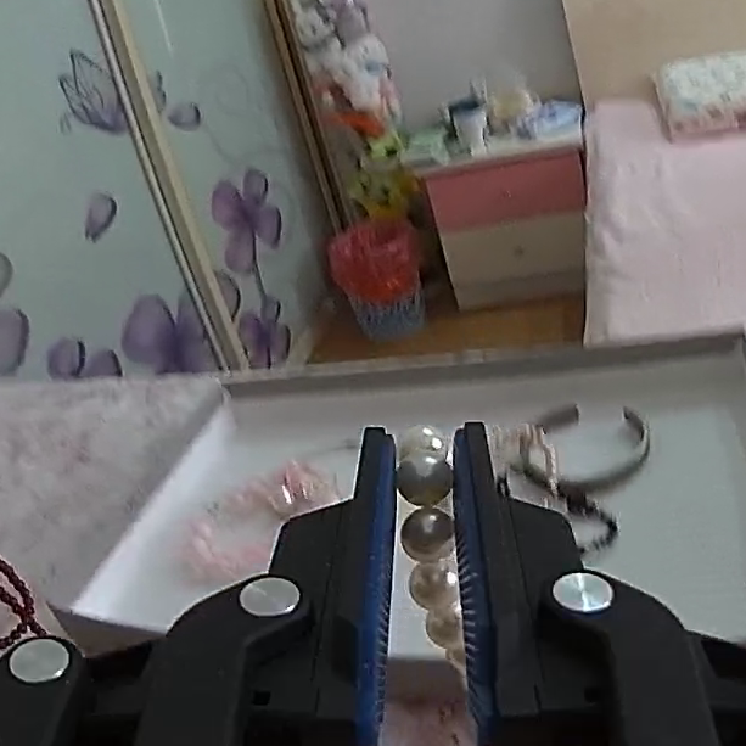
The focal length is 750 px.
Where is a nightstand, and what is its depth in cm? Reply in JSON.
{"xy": [510, 209], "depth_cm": 206.6}
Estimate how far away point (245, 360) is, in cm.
186.4
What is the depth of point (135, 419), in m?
0.525
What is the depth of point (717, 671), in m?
0.065
